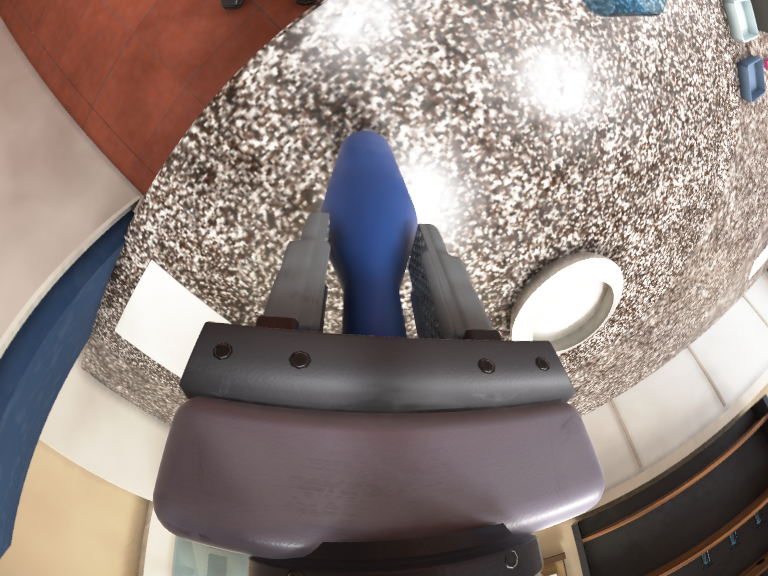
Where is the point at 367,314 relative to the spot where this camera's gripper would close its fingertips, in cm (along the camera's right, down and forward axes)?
(0.1, 3.3, -5.1)

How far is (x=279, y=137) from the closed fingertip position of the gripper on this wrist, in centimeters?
24.7

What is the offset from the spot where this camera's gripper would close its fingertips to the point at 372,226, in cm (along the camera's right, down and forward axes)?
(0.1, -0.4, -1.6)

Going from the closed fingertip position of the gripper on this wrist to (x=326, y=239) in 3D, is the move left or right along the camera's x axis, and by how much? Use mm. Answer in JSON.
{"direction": "left", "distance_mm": 18}

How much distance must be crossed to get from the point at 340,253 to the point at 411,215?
0.050 m

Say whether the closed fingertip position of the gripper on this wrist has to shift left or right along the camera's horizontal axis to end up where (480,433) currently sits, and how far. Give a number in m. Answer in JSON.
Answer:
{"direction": "right", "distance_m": 0.026}

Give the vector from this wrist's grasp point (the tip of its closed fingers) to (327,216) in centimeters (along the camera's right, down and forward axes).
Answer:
(-2.0, -1.0, -1.6)

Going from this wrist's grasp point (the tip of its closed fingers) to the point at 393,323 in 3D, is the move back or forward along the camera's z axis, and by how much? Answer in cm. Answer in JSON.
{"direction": "back", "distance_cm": 5.2}

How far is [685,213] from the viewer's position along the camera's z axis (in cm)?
38.5

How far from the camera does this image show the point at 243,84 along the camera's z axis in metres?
0.257

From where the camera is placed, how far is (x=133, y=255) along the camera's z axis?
37.9cm

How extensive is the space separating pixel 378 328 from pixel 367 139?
0.714 ft

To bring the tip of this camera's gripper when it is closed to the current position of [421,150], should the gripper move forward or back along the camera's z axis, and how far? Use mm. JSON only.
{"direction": "forward", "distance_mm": 178}

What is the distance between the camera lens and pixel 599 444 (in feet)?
4.229

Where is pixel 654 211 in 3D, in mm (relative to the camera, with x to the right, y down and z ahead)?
(515, -146, 386)

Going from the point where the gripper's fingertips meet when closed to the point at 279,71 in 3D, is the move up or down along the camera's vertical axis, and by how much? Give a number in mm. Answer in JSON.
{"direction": "up", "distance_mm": 216}

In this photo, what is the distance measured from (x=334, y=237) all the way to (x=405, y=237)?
0.035 metres

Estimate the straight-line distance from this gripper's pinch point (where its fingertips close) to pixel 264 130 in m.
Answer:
0.256

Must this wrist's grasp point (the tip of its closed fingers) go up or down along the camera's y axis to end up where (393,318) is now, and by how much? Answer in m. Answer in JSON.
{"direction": "down", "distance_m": 0.035}

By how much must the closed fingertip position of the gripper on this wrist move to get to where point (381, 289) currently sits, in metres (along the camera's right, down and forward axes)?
(0.006, 0.025, -0.040)
